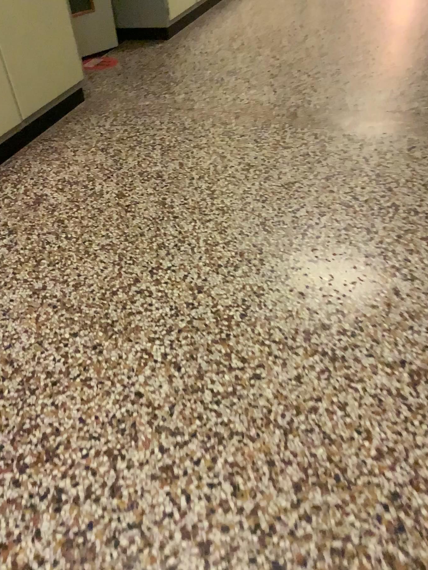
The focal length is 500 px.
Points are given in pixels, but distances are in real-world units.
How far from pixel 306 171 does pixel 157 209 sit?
728mm

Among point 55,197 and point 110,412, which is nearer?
point 110,412

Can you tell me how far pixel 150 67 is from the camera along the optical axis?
3.67 metres

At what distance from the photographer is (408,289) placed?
166 cm

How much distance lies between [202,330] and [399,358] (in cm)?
60

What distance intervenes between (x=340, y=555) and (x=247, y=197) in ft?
4.85

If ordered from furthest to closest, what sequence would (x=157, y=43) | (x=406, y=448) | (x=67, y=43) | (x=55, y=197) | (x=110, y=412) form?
(x=157, y=43) > (x=67, y=43) > (x=55, y=197) > (x=110, y=412) > (x=406, y=448)

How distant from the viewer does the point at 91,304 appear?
68.2 inches

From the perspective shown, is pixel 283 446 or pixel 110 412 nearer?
pixel 283 446

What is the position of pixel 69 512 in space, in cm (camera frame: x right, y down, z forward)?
(-34, 53, 119)

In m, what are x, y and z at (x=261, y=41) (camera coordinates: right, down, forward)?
(0.38, -1.96, 4.00)

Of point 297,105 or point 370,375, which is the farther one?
point 297,105

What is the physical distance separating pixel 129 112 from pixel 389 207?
174 centimetres

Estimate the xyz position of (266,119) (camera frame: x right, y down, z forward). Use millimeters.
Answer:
(298, -938, 2826)

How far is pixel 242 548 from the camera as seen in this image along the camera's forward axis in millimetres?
1100

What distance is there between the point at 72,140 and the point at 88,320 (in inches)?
57.6

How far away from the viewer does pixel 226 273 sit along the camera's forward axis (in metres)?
1.81

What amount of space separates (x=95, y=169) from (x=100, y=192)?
0.79 ft

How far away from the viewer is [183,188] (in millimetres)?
2293

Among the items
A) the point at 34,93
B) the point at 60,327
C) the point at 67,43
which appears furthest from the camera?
the point at 67,43

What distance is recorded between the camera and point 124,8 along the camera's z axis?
4.00m

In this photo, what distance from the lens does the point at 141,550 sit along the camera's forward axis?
1114 millimetres

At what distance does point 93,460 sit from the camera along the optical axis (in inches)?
50.5
